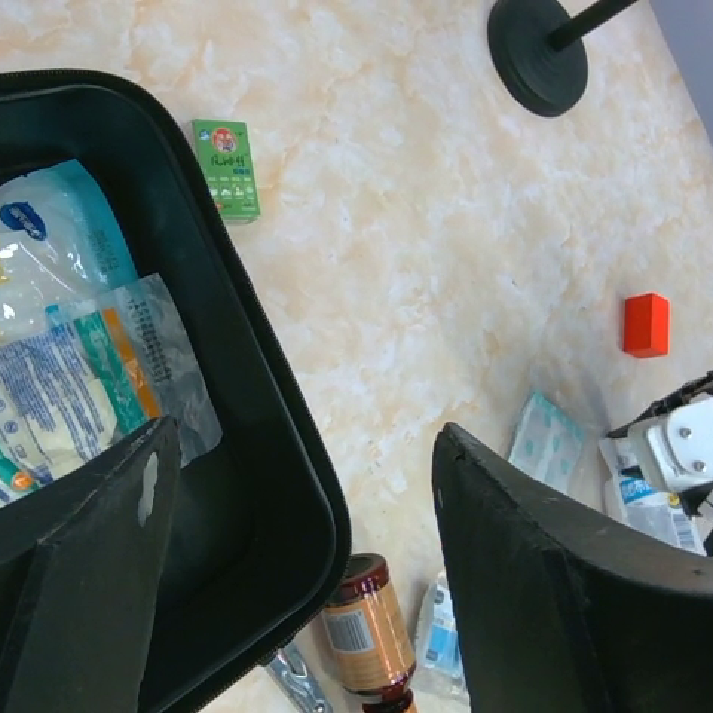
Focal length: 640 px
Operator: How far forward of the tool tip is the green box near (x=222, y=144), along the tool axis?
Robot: ~24.9 cm
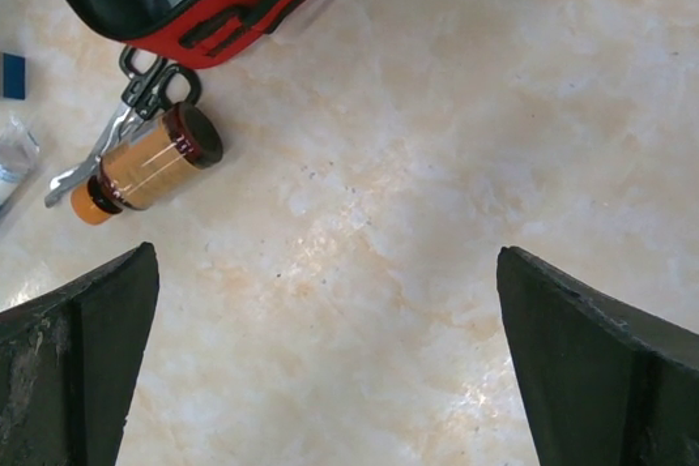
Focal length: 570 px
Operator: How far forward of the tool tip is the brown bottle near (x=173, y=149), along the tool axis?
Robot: ~14.9 cm
